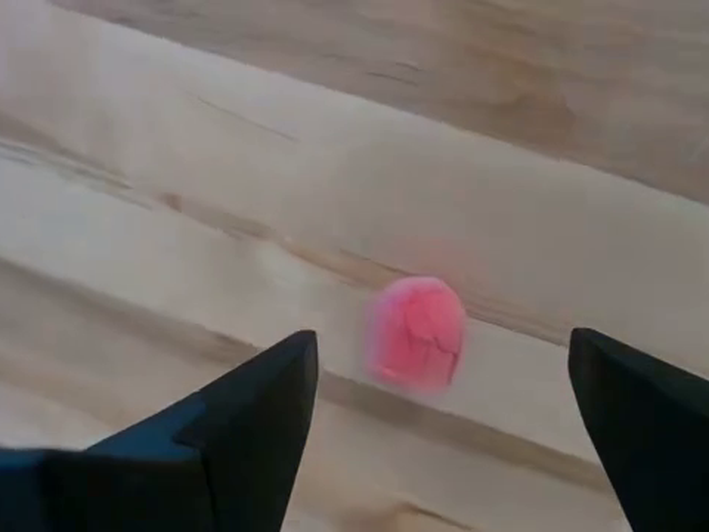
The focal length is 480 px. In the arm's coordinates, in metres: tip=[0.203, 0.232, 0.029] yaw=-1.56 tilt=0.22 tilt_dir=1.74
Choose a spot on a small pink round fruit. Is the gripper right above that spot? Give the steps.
Small pink round fruit: pixel (418, 315)
Going straight down, the gripper lands at: (468, 278)
Gap right in the image: about -0.013 m
Gap up in the image: about -0.010 m
Image right, in the arm's axes = (cos(yaw), sin(yaw)) = (cos(-1.56), sin(-1.56)) = (0.011, -1.000)
Image up, in the arm's axes = (-sin(yaw), cos(yaw)) = (1.000, 0.011)
Move = gap right * image right + gap up * image up = -0.013 * (0.011, -1.000) + (-0.010) * (1.000, 0.011) = (-0.010, 0.013) m
Goal = tip + move = (0.203, 0.232) + (-0.010, 0.013) = (0.193, 0.245) m
Length of the move = sqrt((-0.010)^2 + 0.013^2) = 0.016 m
Lined up (within 0.02 m)? 0.016 < 0.02, so yes
